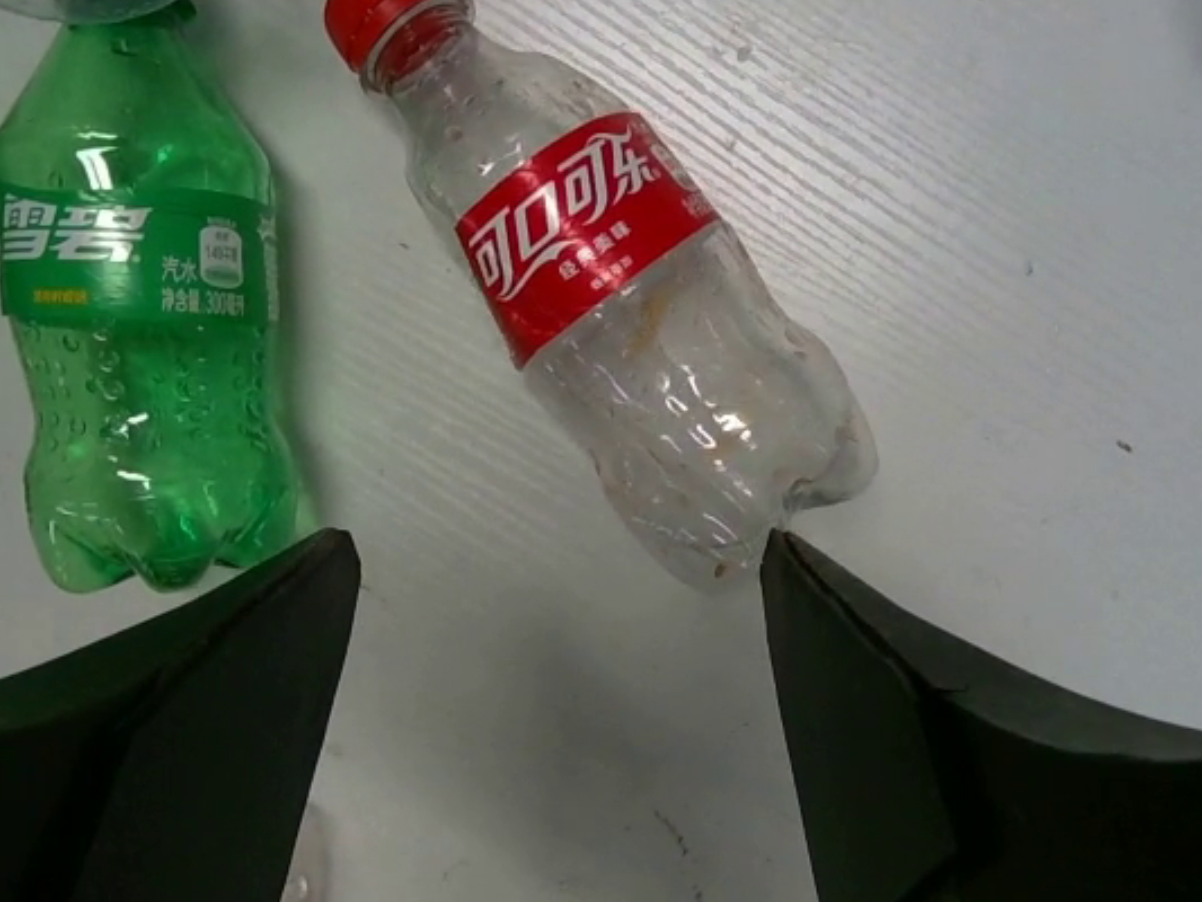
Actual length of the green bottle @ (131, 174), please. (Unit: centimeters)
13.3 centimeters
